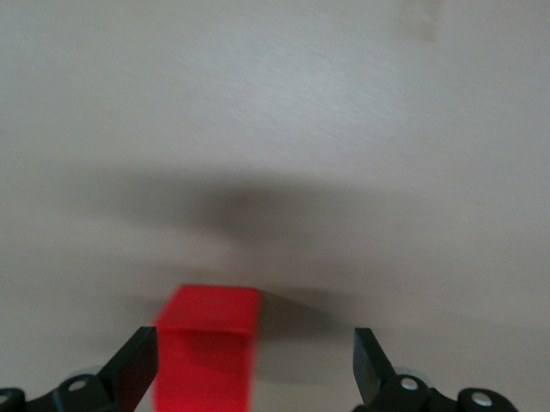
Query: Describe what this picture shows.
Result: A red block-shaped object sits on a pale surface between the two black fingers of a gripper, with soft shadows behind it.
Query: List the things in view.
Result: There is a red block-shaped object, two black gripper fingers and a pale surface.
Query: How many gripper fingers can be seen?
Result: Two gripper fingers can be seen.
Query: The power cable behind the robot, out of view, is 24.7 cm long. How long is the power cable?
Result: The power cable is 24.7 cm long.
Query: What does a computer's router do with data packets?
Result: Forwards them between networks
Query: Looking at this photo, what's the depth of the surface at (188,372)?
Result: ~0.162m
Query: Judging by depth only, is the surface at (459,365) nearer to the viewer than the red block located at (206,348)? True or false?
Result: false
